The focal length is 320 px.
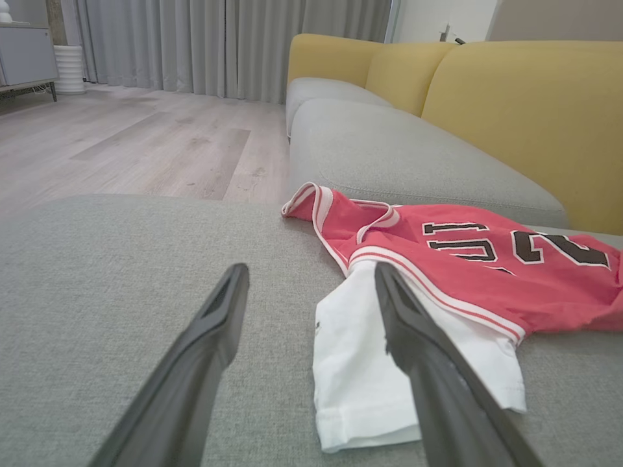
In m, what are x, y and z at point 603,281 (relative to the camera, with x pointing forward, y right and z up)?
(0.256, 0.245, -0.040)

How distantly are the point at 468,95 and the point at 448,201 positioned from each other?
0.792 metres

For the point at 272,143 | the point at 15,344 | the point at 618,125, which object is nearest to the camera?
the point at 15,344

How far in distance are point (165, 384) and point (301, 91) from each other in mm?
1991

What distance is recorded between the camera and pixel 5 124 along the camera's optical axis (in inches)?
67.25

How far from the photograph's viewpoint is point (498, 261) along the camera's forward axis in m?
0.297

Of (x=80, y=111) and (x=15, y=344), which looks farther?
(x=80, y=111)

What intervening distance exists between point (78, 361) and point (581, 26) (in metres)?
1.616

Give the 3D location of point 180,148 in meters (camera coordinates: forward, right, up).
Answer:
(1.713, -0.703, 0.459)

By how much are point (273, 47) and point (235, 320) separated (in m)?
3.663

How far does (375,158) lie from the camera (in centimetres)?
67.5

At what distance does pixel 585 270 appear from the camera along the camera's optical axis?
0.869 ft

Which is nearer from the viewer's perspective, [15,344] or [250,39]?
[15,344]

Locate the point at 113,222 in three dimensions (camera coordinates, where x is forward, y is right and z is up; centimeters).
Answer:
(30.9, -19.5, 1.1)

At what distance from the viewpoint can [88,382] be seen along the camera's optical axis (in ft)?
0.521

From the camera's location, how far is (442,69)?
1411 millimetres

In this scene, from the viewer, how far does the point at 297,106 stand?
166.2 centimetres

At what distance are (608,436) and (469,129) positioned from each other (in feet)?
3.853

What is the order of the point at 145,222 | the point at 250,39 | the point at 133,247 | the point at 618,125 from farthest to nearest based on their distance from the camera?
the point at 250,39 > the point at 618,125 > the point at 145,222 > the point at 133,247

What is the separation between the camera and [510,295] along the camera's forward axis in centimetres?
23.5

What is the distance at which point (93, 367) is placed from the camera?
0.547ft

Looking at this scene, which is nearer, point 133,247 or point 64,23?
point 133,247
